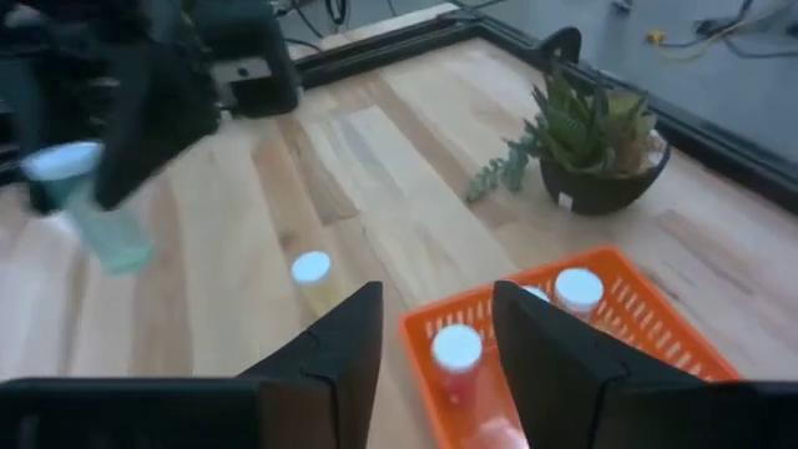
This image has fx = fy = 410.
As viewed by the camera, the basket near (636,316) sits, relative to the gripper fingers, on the right.
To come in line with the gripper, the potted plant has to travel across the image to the left.
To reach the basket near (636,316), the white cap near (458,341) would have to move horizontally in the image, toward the right.
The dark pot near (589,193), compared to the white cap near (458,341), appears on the right side in the image.
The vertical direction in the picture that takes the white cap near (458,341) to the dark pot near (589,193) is up.
